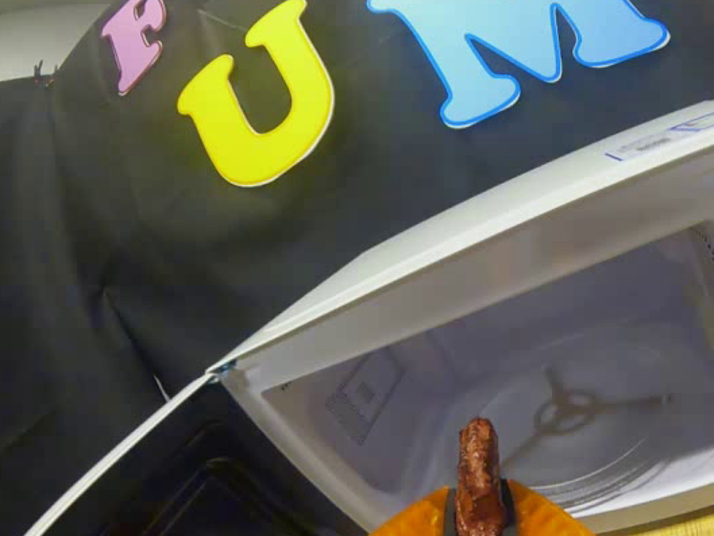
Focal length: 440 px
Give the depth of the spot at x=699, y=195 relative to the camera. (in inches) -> Depth: 4.4 in.
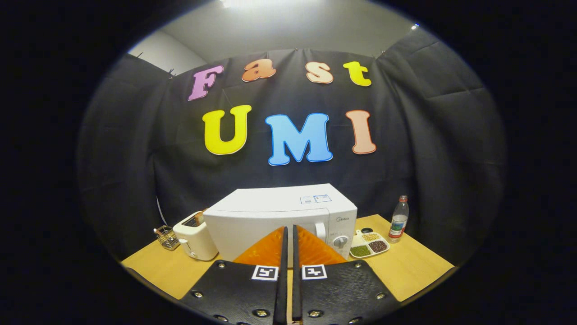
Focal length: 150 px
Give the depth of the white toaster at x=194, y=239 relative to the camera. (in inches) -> Depth: 13.1 in.
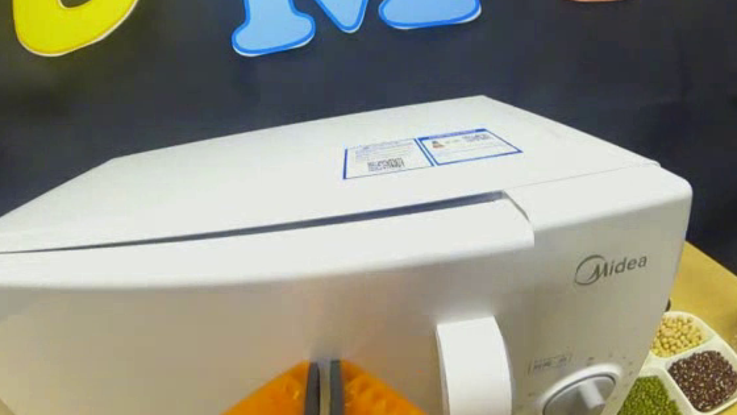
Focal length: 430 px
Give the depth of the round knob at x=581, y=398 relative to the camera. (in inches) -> Depth: 6.2 in.
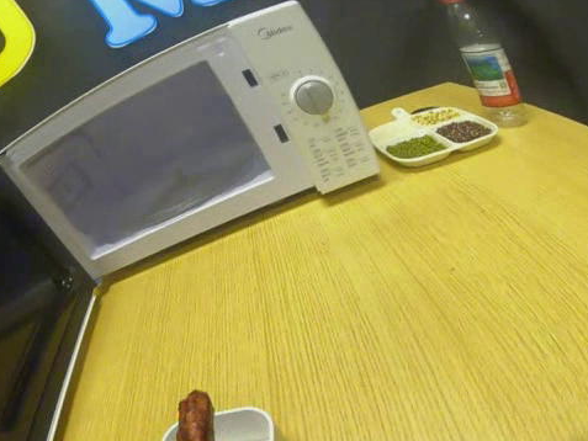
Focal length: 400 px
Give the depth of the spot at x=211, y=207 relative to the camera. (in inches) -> Depth: 18.1 in.
